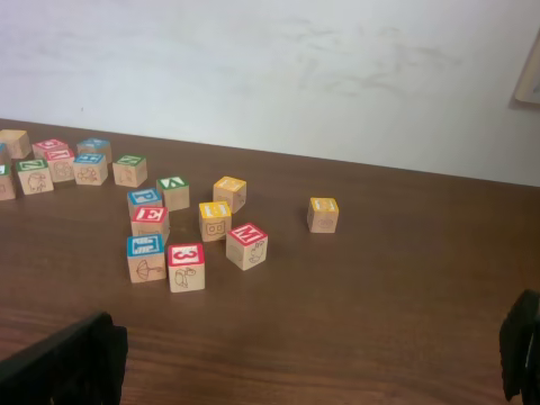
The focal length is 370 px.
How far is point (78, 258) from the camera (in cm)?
34.8
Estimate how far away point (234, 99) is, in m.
0.58
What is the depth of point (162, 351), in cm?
27.4
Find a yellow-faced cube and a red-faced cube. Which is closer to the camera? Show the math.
Yellow-faced cube: at (323, 215), depth ≈ 42.2 cm
Red-faced cube: at (185, 254), depth ≈ 32.5 cm
Depths: 32.5 < 42.2
Closer: red-faced cube
